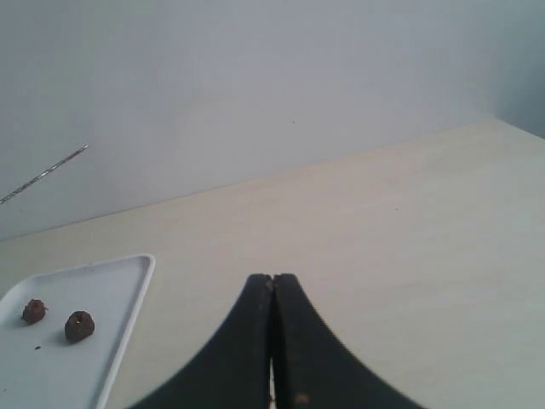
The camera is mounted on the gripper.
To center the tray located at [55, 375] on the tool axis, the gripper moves 19.8 centimeters to the left and 23.0 centimeters down.
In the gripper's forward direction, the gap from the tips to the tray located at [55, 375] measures 21.0 centimeters.
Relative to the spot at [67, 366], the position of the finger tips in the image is higher.
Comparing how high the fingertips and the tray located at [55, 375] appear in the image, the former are higher.
